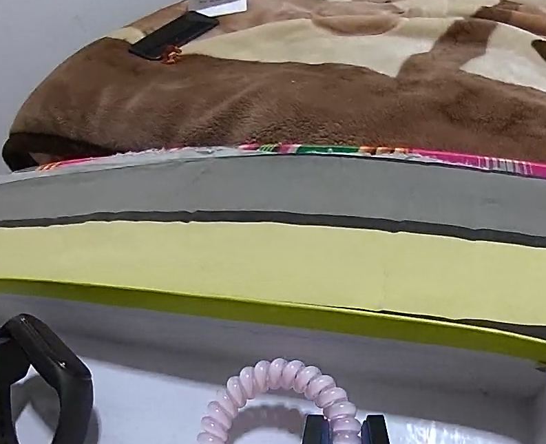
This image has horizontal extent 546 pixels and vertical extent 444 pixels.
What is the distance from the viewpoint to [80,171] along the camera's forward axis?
28.9 centimetres

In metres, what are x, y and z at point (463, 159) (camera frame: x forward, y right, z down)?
(0.220, 0.104, -0.039)

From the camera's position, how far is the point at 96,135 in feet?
1.86

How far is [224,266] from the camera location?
0.609ft

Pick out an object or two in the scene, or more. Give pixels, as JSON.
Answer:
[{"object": "pink spiral bracelet", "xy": [268, 385]}, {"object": "black wristband", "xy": [58, 405]}]

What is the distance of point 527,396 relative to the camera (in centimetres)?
10.6

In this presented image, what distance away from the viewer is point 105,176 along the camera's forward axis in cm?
27.2

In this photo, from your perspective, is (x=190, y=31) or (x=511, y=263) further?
(x=190, y=31)

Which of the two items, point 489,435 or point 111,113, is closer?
point 489,435

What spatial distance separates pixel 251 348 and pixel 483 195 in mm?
135

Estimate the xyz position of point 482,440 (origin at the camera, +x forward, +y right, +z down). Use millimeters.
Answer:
(107, 64, 66)

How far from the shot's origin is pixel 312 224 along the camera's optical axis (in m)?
0.19

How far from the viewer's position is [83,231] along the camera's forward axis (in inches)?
9.12

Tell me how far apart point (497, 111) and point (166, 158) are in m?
0.33

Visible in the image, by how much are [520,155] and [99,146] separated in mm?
517

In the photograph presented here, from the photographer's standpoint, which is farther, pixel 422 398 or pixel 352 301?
pixel 352 301

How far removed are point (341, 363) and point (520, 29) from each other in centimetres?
67.6

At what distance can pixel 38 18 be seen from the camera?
116.8 cm
